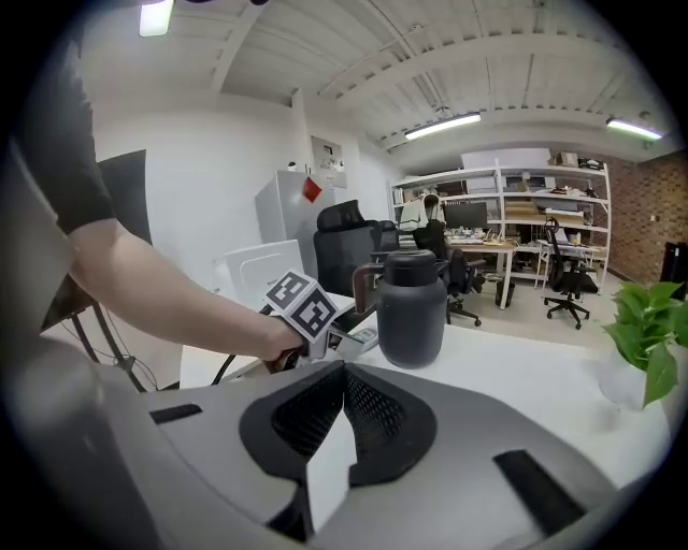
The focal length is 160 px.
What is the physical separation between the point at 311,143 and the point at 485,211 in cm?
243.8

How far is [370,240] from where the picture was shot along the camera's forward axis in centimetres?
92.7

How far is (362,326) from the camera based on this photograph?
0.46 m

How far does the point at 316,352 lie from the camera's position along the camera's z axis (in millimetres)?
231

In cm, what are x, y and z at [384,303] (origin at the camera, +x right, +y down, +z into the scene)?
(6.5, 4.3, 26.9)

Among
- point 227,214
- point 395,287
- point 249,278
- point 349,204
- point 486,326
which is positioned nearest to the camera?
point 395,287

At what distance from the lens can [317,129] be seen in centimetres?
145.3

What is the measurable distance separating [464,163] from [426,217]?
131.25 inches

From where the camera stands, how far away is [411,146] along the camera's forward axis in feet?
9.18

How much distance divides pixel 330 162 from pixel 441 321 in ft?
6.62

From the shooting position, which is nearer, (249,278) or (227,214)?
(249,278)

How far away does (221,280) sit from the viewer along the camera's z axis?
0.57 meters

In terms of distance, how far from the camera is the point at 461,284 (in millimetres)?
1193

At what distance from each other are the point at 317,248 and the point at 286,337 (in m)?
0.98

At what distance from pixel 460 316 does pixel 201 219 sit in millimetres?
2655

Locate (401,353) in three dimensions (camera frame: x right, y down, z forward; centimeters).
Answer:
(10.2, 14.0, 27.4)

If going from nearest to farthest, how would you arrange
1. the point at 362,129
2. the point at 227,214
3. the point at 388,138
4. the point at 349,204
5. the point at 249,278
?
1. the point at 249,278
2. the point at 349,204
3. the point at 227,214
4. the point at 362,129
5. the point at 388,138

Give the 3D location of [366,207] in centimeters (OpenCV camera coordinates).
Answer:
(30.6, -108.0, 236.4)

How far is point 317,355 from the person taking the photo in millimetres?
233

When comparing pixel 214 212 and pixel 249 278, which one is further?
pixel 214 212

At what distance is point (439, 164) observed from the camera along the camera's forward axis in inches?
121.41

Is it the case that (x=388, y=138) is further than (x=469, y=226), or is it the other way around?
(x=388, y=138)

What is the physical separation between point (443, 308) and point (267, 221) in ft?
4.37
